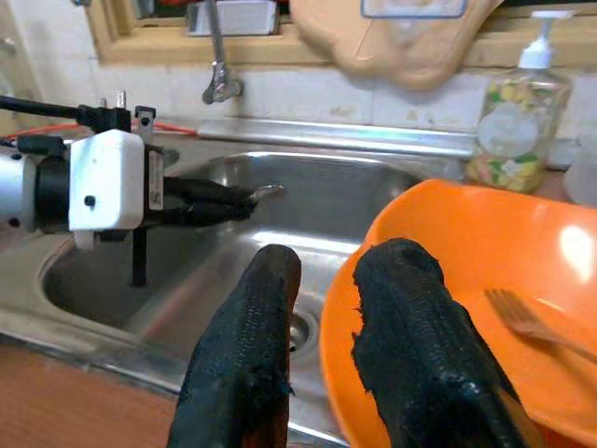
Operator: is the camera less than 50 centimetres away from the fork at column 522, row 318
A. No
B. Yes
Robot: B
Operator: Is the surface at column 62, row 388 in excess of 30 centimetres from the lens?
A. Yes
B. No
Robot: B
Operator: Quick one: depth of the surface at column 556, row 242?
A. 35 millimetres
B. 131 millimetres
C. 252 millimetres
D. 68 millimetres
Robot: C
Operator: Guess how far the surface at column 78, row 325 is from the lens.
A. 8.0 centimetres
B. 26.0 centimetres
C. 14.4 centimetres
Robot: B
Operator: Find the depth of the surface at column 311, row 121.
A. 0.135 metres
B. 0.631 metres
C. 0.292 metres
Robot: B
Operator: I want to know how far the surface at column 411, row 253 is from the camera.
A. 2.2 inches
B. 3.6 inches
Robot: B
